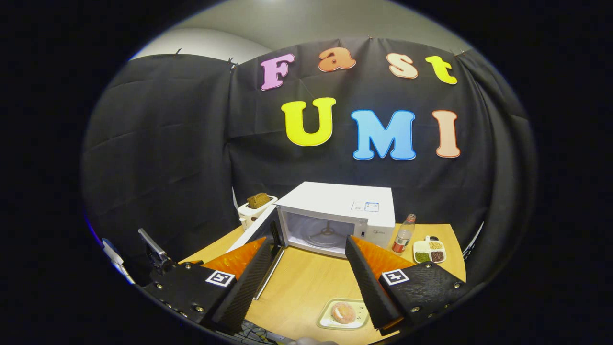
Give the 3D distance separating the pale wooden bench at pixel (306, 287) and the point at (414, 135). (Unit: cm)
90.2

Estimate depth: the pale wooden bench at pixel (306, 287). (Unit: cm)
38.3

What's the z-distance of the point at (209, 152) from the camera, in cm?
89.3

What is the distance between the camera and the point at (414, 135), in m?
0.632

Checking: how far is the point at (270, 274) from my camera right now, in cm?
43.7

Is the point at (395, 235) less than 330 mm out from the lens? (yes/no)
no

